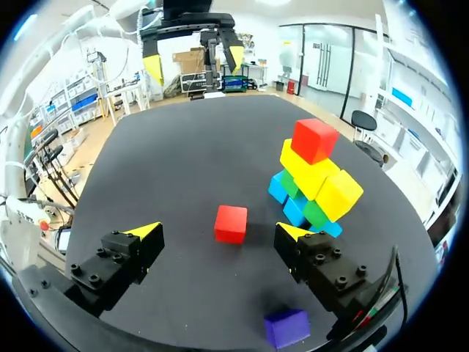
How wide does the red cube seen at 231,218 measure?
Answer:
Roughly 29 millimetres
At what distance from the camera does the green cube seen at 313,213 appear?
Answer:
Roughly 133 millimetres
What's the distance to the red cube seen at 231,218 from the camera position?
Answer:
Roughly 150 millimetres
